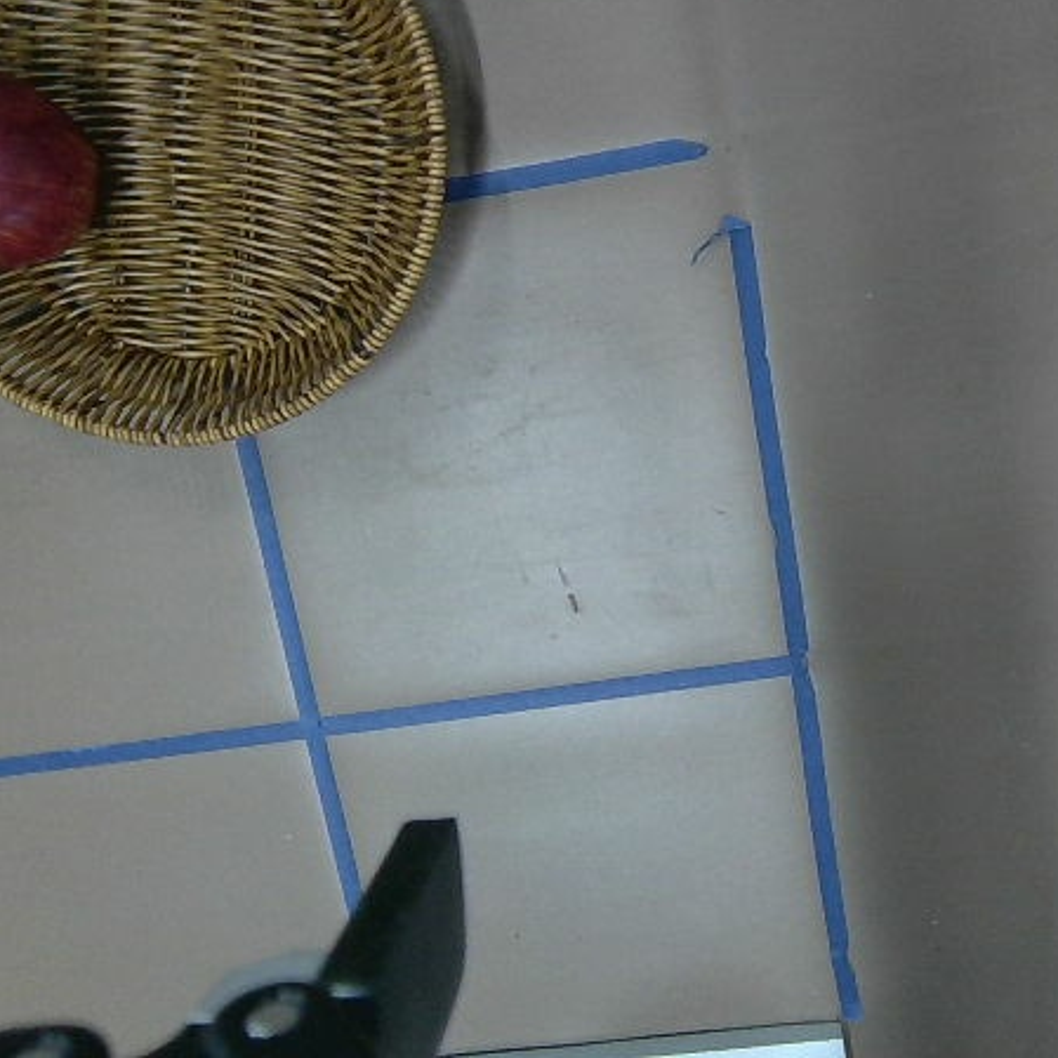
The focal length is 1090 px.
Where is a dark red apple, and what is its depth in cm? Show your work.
Pixel: (8, 163)
Endpoints: (10, 76), (10, 267)
Size in pixels = 267 - 76 = 191 px
Physical size ≈ 7.5 cm
Depth = focal length * physical size / size in pixels = 1090 * 7.5 / 191 = 42.8 cm
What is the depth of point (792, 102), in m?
0.46
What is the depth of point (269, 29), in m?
0.46
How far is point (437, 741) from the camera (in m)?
0.52
